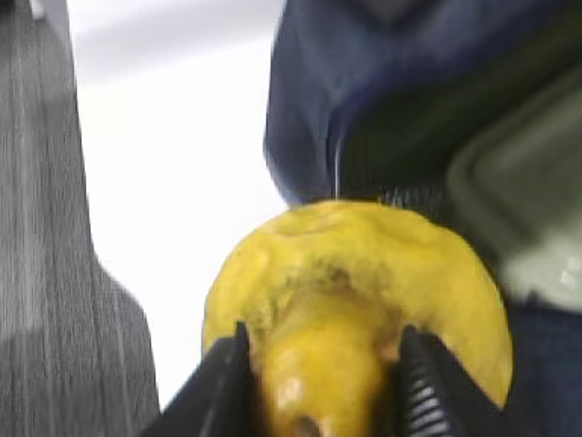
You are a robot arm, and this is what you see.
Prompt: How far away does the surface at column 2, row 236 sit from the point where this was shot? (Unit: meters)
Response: 1.60 m

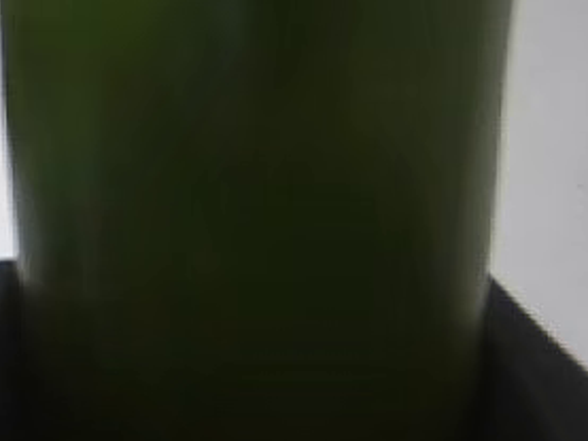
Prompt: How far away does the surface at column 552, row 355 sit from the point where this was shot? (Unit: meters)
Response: 0.10 m

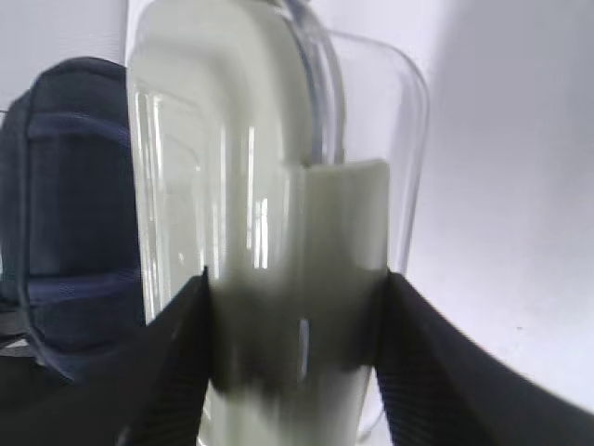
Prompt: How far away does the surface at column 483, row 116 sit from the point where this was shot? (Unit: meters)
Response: 0.23 m

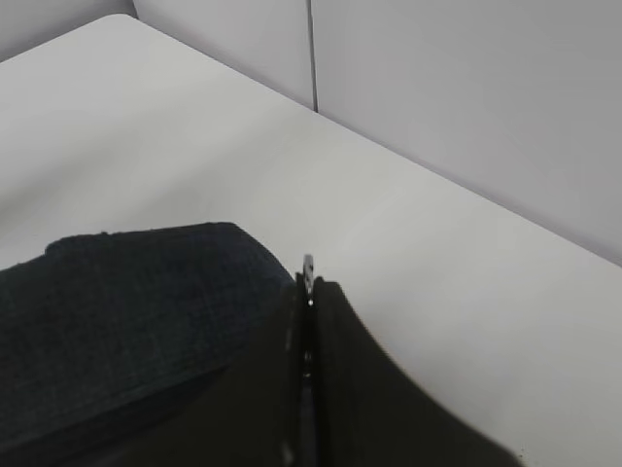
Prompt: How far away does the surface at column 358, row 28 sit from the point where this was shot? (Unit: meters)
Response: 0.40 m

